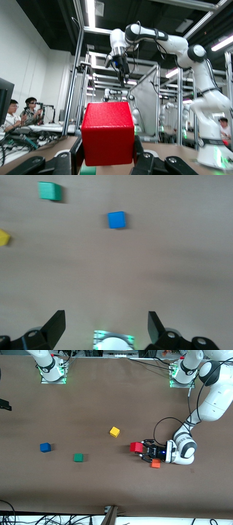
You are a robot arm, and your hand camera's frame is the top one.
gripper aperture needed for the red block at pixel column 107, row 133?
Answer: Approx. 4.9 centimeters
